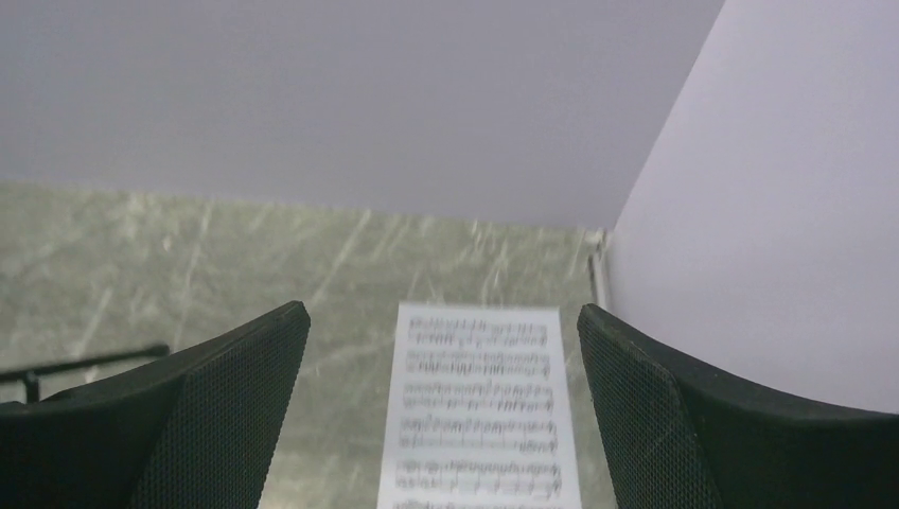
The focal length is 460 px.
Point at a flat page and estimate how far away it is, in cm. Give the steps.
Position in the image: (476, 414)
Edges: (388, 405), (569, 405)
Size in pixels = 569 − 388 = 181 px
Physical size ≈ 21.2 cm
Depth = focal length × physical size ÷ size in pixels = 460 × 21.2 ÷ 181 = 53.9 cm
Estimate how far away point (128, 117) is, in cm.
60.6
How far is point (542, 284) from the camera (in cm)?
63.9
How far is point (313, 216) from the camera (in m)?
0.69
